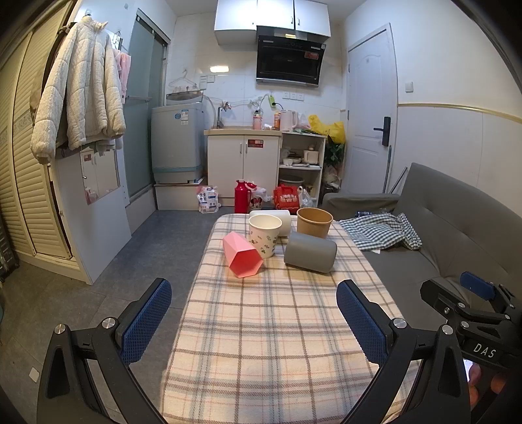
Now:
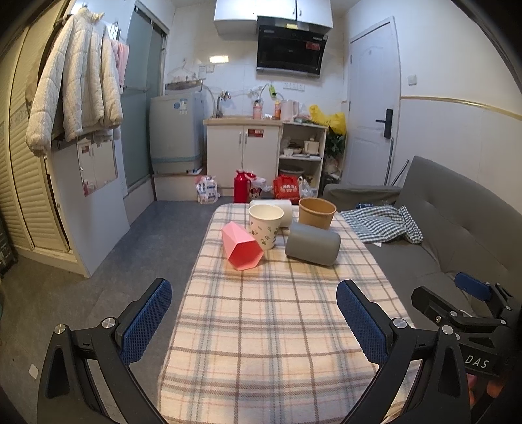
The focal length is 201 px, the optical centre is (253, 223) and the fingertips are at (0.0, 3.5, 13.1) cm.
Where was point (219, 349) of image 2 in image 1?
[220, 351]
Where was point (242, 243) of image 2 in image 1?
[242, 252]
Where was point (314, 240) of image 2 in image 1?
[311, 248]
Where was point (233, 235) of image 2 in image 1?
[234, 244]
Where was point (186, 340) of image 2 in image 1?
[190, 342]
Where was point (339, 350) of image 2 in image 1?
[335, 352]
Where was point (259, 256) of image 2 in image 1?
[259, 264]
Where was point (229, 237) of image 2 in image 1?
[230, 246]
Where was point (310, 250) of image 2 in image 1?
[307, 258]
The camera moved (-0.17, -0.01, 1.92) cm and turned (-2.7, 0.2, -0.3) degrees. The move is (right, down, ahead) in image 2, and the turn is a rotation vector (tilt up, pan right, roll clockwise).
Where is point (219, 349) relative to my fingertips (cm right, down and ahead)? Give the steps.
In image 1: (220, 351)
Lens distortion: too large to triangulate
Depth ≈ 22.8 cm
Right of the camera ≈ -4.6 cm
Down from the camera ≈ 16.9 cm
Offset = (right, down, depth) − fingertips = (-4.6, 16.9, 22.8) − (0.0, 3.5, 13.1) = (-4.6, 13.4, 9.7) cm
Would closing now pinch that exact spot? no
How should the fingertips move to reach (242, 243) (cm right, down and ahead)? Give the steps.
In image 1: (242, 252)
Lens distortion: small
Without the rotation = (242, 252) rotated by (2.7, -0.2, 0.3) degrees = (241, 242)
Parallax in x = 241 − 242 = -1 px, too small to triangulate
Depth ≈ 35.2 cm
Right of the camera = (x − centre x) × depth / focal length = (242 − 253) × 35.2 / 201 = -1.9 cm
Down from the camera = (y − centre y) × depth / focal length = (243 − 223) × 35.2 / 201 = 3.5 cm
Offset = (right, down, depth) − fingertips = (-1.9, 3.5, 35.2) − (0.0, 3.5, 13.1) = (-1.9, 0.0, 22.1) cm
Would closing now pinch that exact spot? no
